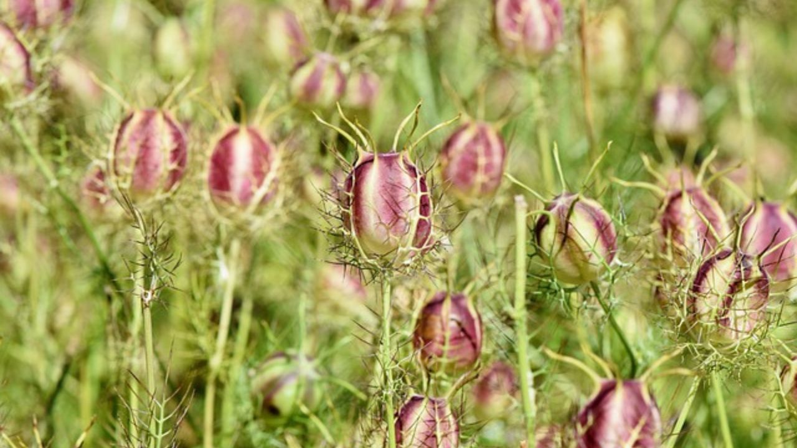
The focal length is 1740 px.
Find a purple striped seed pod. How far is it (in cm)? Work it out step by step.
Location: (387, 206)
Opposite edges: (370, 153), (404, 257)
Span in the image = √((404 − 370)² + (257 − 153)²) = 109 px
True span ≈ 2.7 cm
Distance from the camera = focal length × true span / span in the image = 1740 × 2.7 / 109 = 43.1 cm
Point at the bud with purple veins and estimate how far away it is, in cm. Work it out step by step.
Location: (148, 154)
Opposite edges: (138, 198), (159, 109)
Span in the image = √((159 − 138)² + (198 − 109)²) = 91 px
True span ≈ 2.7 cm
Distance from the camera = focal length × true span / span in the image = 1740 × 2.7 / 91 = 51.6 cm
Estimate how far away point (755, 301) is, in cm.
45.4
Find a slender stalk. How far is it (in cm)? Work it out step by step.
Location: (521, 326)
Opposite edges: (518, 195), (528, 445)
Span in the image = √((528 − 518)² + (445 − 195)²) = 250 px
True span ≈ 6.2 cm
Distance from the camera = focal length × true span / span in the image = 1740 × 6.2 / 250 = 43.2 cm
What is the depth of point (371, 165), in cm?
43.4
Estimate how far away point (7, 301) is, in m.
0.668
